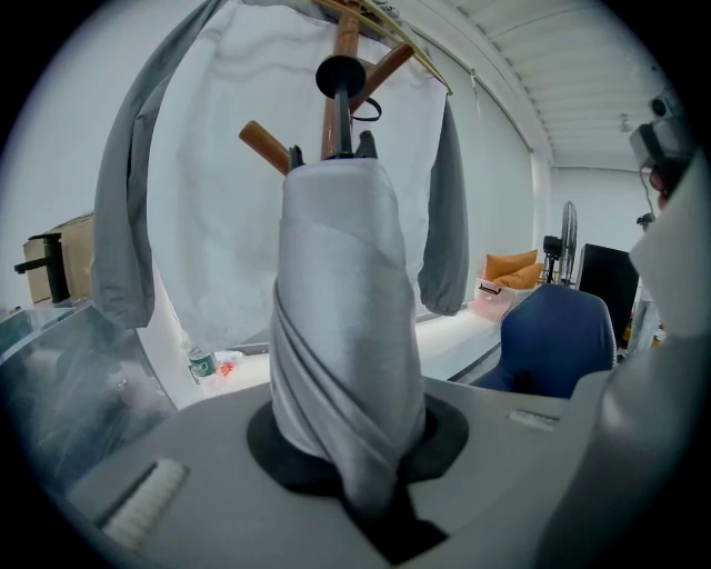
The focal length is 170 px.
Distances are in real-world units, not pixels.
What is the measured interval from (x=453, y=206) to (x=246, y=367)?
84.1 cm

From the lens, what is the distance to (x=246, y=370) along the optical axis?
0.556 metres

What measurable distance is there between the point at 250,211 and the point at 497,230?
5.393 ft

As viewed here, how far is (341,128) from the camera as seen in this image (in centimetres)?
6.5

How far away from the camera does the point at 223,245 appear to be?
15.2 cm

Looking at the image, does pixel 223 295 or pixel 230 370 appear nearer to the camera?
pixel 223 295

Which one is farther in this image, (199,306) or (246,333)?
(246,333)

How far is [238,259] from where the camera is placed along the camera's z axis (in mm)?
166

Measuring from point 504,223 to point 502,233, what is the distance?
0.101 m

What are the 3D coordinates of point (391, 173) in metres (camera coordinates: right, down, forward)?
(0.049, -0.149, 0.201)

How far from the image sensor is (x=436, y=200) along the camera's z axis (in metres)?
0.274

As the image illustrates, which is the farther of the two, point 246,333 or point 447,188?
point 447,188

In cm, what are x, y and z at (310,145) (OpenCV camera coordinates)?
(-5.4, -16.7, 16.4)

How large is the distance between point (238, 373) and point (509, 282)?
158.4 centimetres

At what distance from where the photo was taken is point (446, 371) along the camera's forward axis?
88.0 centimetres

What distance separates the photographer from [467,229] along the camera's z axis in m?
0.256

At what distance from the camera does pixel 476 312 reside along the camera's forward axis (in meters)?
1.192
